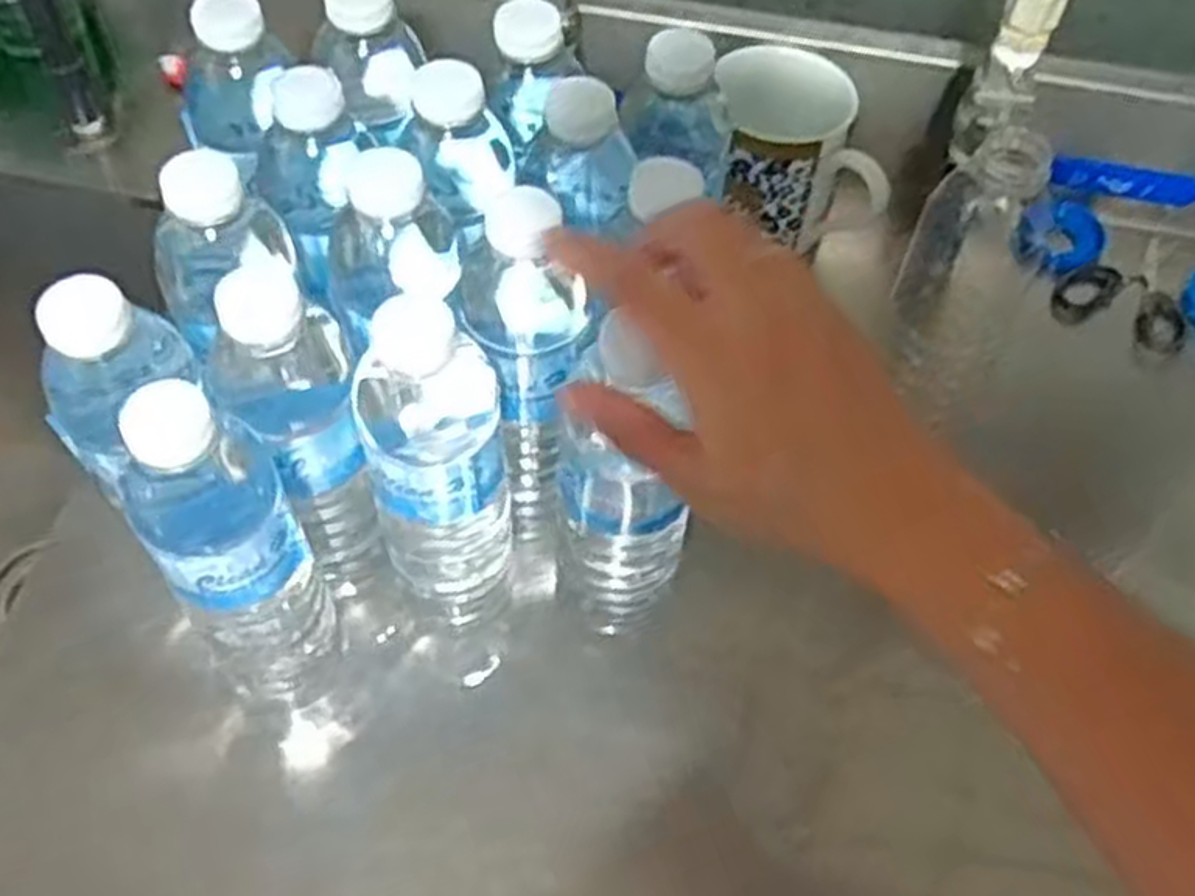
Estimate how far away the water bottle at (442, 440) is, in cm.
51.9
